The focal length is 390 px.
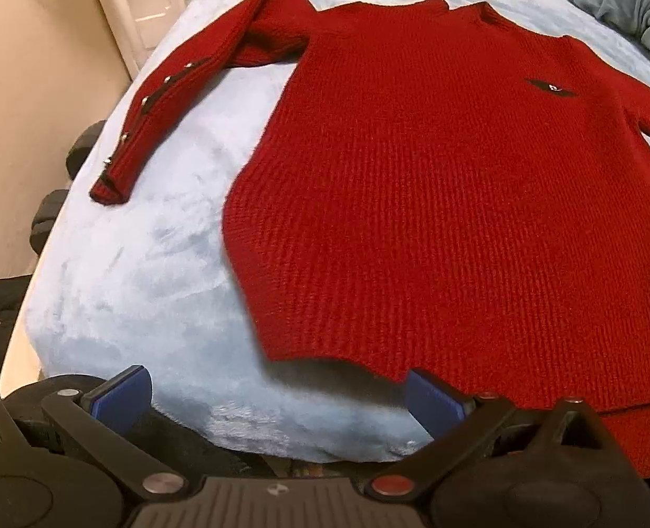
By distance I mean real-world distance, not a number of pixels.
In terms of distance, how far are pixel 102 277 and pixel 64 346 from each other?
61 mm

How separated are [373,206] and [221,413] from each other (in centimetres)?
17.5

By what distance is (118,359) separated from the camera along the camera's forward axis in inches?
9.20

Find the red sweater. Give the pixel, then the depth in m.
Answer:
(465, 187), 0.302 m

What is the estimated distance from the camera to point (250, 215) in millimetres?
267

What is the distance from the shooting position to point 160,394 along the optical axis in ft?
0.736

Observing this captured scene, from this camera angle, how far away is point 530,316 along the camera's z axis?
0.245 meters

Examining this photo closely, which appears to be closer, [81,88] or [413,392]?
[413,392]

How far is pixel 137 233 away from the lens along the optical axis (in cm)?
29.0

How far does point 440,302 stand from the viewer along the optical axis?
243 millimetres

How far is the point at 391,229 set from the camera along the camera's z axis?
0.269 metres

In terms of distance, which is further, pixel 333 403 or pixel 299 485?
pixel 333 403

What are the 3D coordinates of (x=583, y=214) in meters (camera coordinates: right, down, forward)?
(0.238, -0.047, 0.301)

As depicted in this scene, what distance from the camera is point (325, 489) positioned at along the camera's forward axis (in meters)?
0.059

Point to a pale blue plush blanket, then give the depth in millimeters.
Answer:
[145,271], 268 millimeters

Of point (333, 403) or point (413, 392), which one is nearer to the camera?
point (413, 392)

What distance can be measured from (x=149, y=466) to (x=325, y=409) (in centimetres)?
17.1

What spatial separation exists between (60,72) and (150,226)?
819mm

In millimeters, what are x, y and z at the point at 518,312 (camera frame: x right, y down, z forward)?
(134, 31, 246)
